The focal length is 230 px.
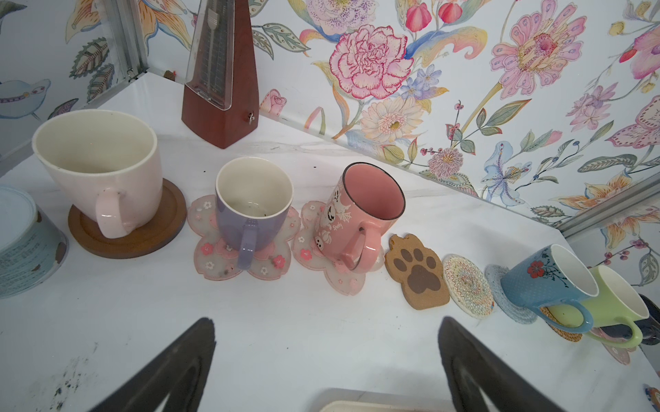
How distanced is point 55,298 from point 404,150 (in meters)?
0.619

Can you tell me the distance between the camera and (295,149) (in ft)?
1.532

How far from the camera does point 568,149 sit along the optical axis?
0.558 meters

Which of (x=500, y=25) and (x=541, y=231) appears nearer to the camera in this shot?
(x=500, y=25)

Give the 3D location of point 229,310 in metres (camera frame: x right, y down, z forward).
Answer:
(-0.110, 0.117, 0.262)

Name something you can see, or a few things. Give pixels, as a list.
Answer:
- lavender cup (252, 210)

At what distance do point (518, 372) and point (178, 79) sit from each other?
79.4cm

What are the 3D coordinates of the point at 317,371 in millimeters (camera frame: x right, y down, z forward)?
(-10, 178, 257)

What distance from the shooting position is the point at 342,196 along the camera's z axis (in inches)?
10.63

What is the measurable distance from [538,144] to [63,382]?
33.75 inches

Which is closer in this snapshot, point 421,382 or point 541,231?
point 421,382

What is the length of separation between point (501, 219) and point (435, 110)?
0.323m

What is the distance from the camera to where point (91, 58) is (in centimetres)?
39.8

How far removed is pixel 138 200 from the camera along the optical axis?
0.737 ft

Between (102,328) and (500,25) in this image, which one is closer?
(102,328)

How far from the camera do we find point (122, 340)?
0.216 metres

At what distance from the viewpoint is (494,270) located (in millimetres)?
460

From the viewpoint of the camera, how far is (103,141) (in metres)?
0.234
